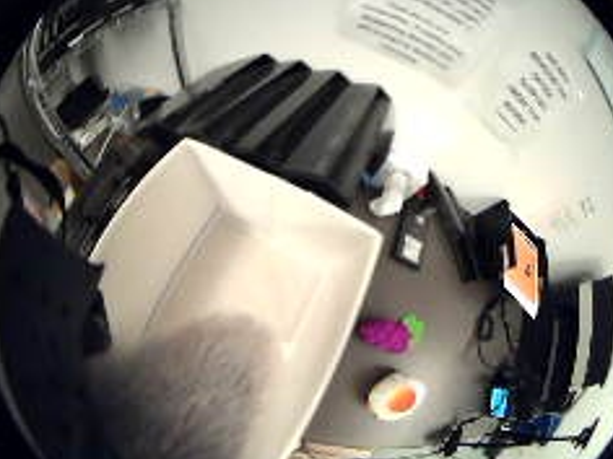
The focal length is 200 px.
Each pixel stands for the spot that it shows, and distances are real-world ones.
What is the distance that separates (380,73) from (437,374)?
0.74 meters

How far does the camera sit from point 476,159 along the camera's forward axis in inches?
16.18

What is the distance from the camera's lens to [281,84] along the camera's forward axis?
0.32 metres

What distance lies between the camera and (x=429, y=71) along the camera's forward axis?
299mm

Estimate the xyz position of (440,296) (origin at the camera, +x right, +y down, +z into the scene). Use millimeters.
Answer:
(350, 181, 432)

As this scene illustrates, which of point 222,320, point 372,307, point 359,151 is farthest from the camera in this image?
point 372,307

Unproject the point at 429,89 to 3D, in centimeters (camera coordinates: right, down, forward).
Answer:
(28.1, -32.7, 33.5)

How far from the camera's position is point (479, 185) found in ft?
1.53

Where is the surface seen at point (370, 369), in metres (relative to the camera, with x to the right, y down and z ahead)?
(0.131, 0.299, 0.345)

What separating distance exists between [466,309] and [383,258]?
11.99 inches

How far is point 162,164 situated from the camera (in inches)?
4.58

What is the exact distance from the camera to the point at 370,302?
0.41 meters

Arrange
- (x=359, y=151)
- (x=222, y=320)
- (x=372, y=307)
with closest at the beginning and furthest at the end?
1. (x=222, y=320)
2. (x=359, y=151)
3. (x=372, y=307)

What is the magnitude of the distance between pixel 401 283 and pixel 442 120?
43.0 cm

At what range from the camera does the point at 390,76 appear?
0.35m

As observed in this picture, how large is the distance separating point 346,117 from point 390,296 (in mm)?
390

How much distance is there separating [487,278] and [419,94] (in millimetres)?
568

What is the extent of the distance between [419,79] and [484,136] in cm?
22.9

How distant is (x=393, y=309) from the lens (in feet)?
1.34

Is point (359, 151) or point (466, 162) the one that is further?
point (466, 162)

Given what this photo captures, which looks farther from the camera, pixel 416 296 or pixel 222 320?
pixel 416 296

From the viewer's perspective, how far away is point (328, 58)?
0.37 meters

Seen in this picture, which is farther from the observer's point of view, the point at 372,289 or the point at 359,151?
the point at 372,289
